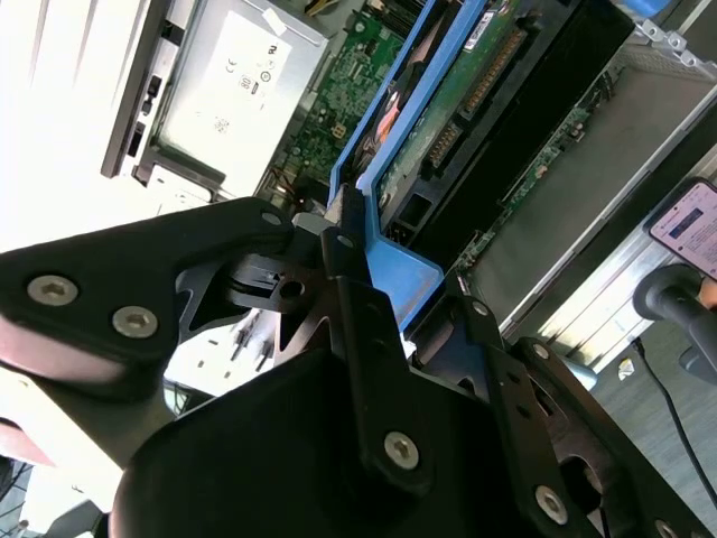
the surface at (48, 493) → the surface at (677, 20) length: 253.6 cm
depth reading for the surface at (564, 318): 58.0 cm
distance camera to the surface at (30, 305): 6.2 cm
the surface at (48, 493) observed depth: 192.0 cm
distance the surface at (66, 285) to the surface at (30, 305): 0.6 cm
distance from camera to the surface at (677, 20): 28.4 cm
